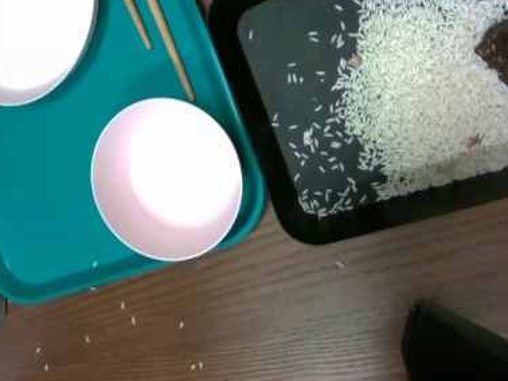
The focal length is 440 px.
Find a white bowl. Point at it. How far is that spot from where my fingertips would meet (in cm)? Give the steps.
Where the fingertips would meet: pixel (191, 320), depth: about 9.5 cm
White bowl: pixel (167, 183), depth: about 36.3 cm
Ahead = object depth - fingertip depth = 36.3 - 9.5 = 26.8 cm
Right of the fingertips: about -2.1 cm
Down from the fingertips: about -1.6 cm
Distance = sqrt(ahead^2 + right^2 + down^2) = sqrt(26.8^2 + (-2.1)^2 + (-1.6)^2) = 26.9 cm
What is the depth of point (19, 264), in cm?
44.4
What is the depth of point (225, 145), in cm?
32.7
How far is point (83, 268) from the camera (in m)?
0.414
